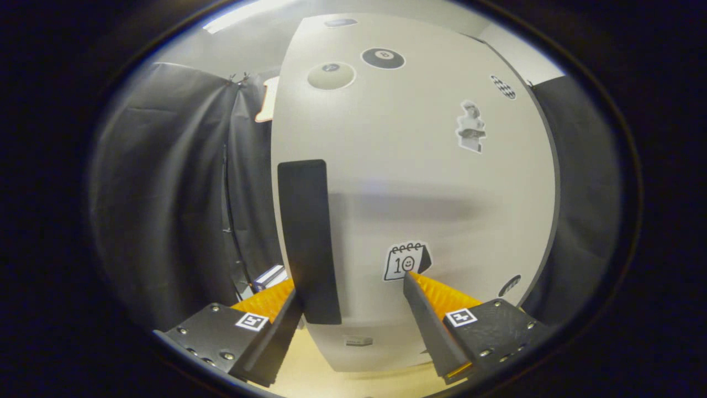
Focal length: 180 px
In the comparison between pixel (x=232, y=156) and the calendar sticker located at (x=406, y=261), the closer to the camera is the calendar sticker located at (x=406, y=261).
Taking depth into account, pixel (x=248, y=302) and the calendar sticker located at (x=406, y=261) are 12.8 cm apart.
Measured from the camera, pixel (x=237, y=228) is 72.0 cm away.
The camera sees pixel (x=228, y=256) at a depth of 70.0 cm.
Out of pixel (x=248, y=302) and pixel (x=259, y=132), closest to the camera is pixel (x=248, y=302).
